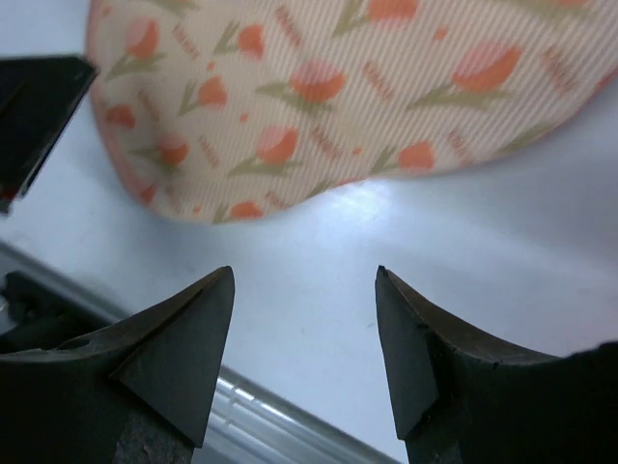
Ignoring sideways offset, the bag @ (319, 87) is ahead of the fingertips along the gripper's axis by 11 cm.
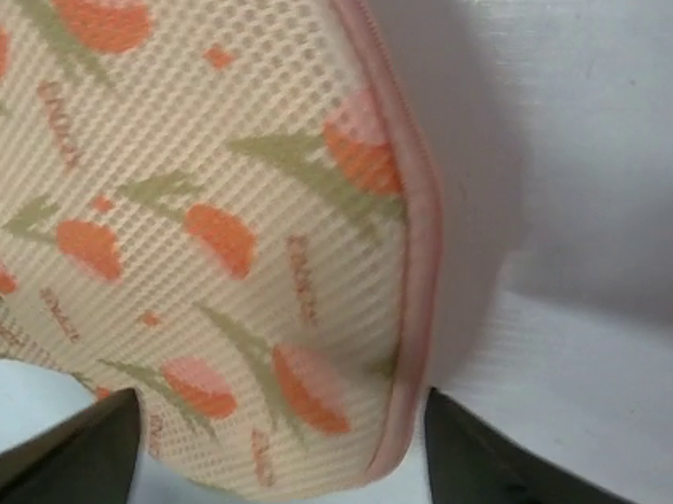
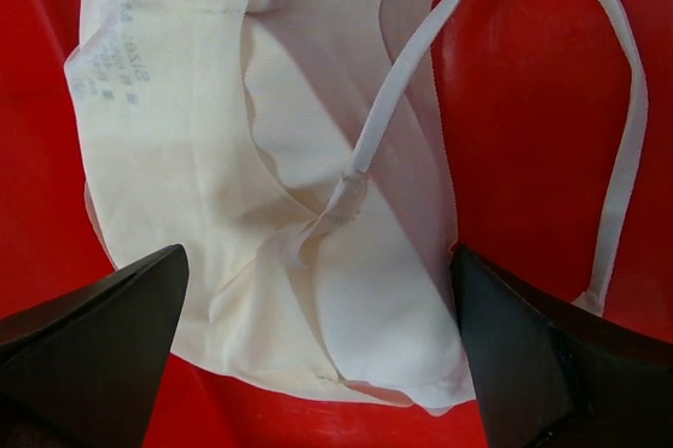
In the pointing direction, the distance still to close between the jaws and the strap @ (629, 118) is 1 cm.
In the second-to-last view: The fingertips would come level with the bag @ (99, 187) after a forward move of 5 cm.
